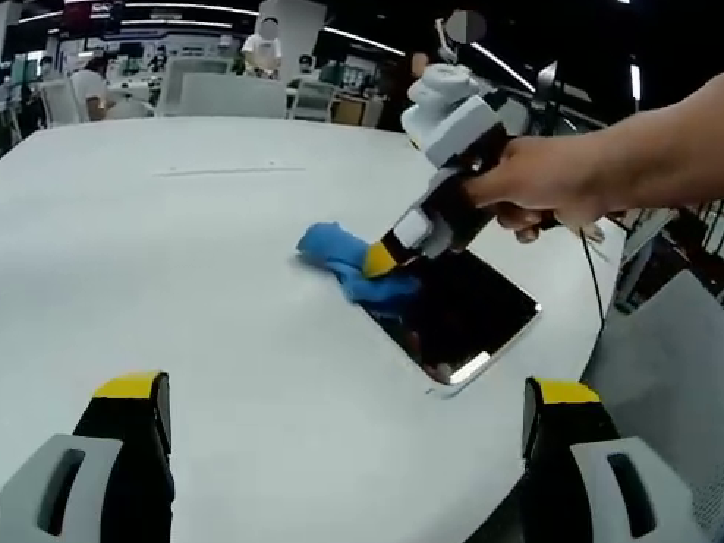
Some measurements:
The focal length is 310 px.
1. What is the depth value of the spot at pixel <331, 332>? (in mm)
approx. 263 millimetres
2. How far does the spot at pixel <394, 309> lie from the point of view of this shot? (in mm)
approx. 305 millimetres
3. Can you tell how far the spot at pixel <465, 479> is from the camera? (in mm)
approx. 169 millimetres
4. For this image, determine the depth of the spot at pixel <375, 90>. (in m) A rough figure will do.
approx. 4.41 metres
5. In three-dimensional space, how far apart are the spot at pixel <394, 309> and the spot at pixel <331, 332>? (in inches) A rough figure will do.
approx. 3 inches
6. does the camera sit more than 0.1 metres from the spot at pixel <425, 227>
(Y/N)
Y
